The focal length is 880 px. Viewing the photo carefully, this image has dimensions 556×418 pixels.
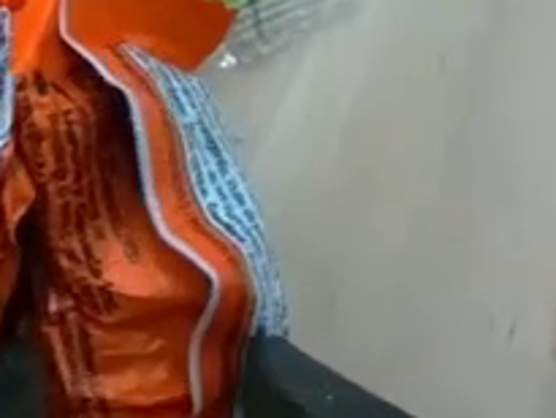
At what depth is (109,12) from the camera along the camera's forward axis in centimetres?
10.2

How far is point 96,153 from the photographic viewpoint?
0.10 metres

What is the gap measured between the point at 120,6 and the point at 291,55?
0.123ft

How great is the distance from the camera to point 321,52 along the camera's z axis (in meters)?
0.14

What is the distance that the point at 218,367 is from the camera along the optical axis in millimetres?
101

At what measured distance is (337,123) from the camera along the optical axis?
0.440ft

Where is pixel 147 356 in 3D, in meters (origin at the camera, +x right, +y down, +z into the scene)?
(-0.015, 0.017, 0.098)

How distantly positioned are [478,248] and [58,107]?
0.223ft

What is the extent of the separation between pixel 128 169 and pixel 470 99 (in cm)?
6.3

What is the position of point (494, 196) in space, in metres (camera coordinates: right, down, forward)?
(0.030, -0.002, 0.139)

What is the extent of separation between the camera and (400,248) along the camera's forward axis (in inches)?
5.23

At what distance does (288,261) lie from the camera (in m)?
0.13

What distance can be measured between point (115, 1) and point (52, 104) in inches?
0.59

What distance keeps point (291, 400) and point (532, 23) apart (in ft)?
0.27

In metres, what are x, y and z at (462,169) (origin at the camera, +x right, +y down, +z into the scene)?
(0.026, -0.006, 0.139)

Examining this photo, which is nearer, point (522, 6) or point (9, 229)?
point (9, 229)

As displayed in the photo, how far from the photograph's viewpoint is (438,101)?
5.51 inches

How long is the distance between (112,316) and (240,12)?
5.6cm

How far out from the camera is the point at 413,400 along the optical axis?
129 millimetres
